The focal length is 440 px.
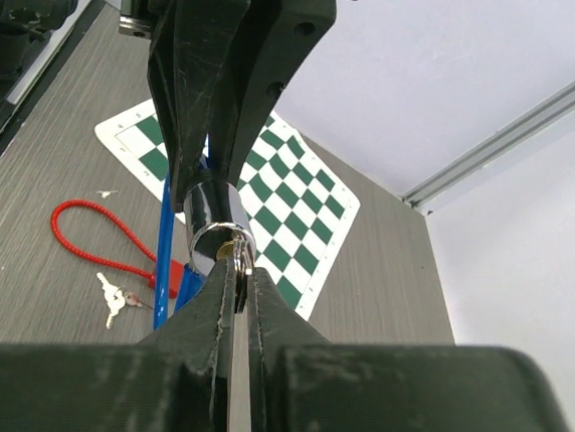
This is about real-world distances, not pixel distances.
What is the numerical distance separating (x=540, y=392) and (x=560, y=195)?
32.56 inches

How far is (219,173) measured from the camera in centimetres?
19.8

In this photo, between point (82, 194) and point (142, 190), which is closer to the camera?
point (82, 194)

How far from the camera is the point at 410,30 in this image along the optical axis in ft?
2.344

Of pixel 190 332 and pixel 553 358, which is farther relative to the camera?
pixel 553 358

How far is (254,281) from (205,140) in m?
0.096

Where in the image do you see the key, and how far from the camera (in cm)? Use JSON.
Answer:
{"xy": [236, 254], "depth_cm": 14.7}

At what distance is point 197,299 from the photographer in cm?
10.5

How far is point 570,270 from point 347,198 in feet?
1.136

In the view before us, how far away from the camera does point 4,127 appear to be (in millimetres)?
397

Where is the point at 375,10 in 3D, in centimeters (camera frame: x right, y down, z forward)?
(13.4, -31.8, 69.1)

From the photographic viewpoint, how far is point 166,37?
0.183 metres

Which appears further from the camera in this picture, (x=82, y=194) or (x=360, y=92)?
(x=360, y=92)

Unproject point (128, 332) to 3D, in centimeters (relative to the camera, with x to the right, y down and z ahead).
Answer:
(-14.3, 10.4, 37.6)

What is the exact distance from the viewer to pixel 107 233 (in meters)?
0.414

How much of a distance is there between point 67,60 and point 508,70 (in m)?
0.689

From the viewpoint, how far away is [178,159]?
20.0 centimetres

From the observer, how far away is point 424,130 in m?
0.862
